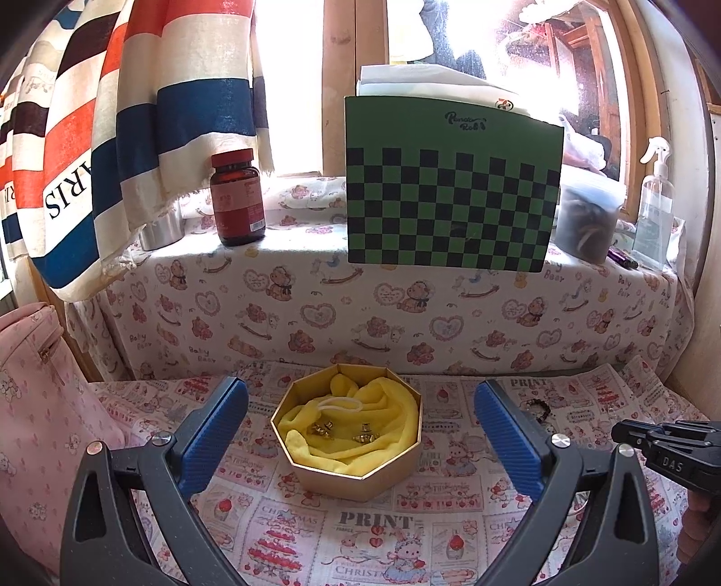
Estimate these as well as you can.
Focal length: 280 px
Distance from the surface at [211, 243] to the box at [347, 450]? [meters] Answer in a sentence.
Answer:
Taking depth into account, the box at [347, 450] and the surface at [211, 243] are 0.267 meters apart.
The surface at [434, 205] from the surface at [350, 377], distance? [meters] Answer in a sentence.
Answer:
The surface at [434, 205] and the surface at [350, 377] sit about 0.178 meters from each other.
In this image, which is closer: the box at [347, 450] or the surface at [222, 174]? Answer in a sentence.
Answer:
Comparing the box at [347, 450] and the surface at [222, 174], the smaller distance from the camera belongs to the box at [347, 450].
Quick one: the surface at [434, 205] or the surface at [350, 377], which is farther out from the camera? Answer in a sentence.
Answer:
Between the surface at [350, 377] and the surface at [434, 205], the one lying at greater depth is the surface at [350, 377].
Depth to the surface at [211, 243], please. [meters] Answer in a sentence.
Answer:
In camera coordinates, the surface at [211, 243] has a depth of 0.290 meters.
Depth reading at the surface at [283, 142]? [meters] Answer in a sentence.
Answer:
In this image, the depth of the surface at [283, 142] is roughly 0.356 meters.
